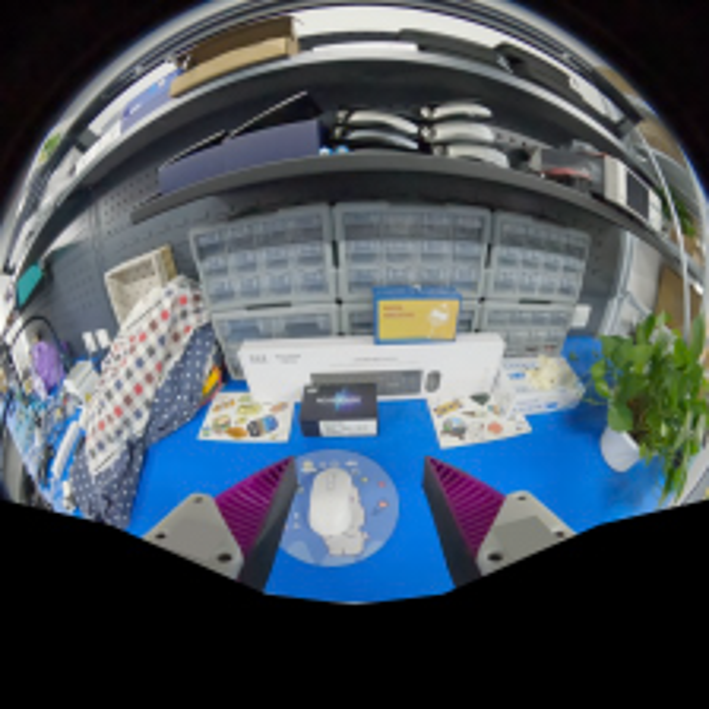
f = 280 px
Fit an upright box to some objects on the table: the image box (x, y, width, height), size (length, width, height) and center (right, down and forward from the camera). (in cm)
1. round mouse pad: [282, 449, 117, 118]; [21.0, 17.3, 2.2]; [-2.0, 23.0, 38.4] cm
2. black box: [301, 383, 79, 54]; [13.8, 8.8, 5.4]; [-2.7, 11.2, 52.0] cm

